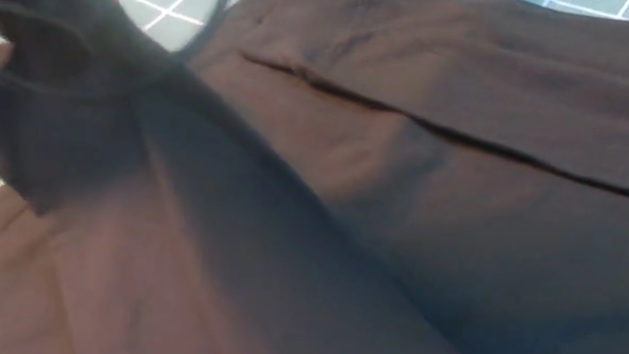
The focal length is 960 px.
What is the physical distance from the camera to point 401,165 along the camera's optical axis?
1.715ft

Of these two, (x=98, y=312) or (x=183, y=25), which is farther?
(x=183, y=25)

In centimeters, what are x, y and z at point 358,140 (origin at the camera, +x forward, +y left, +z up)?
(55.0, -2.5, 2.1)

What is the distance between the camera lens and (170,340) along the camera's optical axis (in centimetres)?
45.4

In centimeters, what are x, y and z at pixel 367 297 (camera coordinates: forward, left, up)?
(45.3, -2.4, -5.7)

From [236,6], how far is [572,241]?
12.14 inches

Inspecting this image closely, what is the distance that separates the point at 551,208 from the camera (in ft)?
1.587

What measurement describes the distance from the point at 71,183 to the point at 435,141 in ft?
0.631

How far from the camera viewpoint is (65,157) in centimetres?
51.8

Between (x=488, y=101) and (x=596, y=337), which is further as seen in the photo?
(x=488, y=101)

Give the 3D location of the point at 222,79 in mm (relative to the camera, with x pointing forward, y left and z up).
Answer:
(617, 56, 60)

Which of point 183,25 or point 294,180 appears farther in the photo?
point 183,25

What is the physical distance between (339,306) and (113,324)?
0.358ft

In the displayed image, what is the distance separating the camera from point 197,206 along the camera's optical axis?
1.591 ft

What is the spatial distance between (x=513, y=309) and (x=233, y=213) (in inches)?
5.71

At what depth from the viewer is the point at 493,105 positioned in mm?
546

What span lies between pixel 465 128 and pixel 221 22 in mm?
205

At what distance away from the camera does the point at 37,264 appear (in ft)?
1.723

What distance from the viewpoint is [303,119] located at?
0.574 meters

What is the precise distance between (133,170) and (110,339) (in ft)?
0.301

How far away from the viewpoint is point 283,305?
44.6 centimetres
